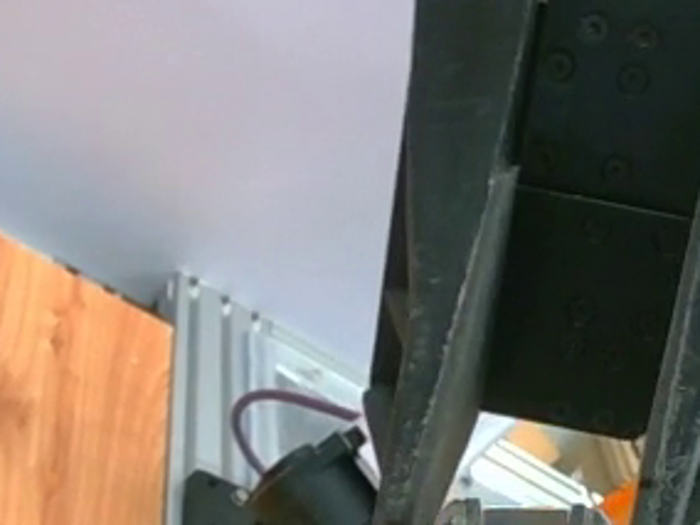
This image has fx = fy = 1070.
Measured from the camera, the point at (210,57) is 781 mm away.
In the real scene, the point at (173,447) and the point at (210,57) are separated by 268 mm, point to point.
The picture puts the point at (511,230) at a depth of 216 mm.
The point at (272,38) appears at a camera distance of 775 mm.
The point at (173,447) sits 732 mm from the camera.
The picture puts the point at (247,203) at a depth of 855 mm.
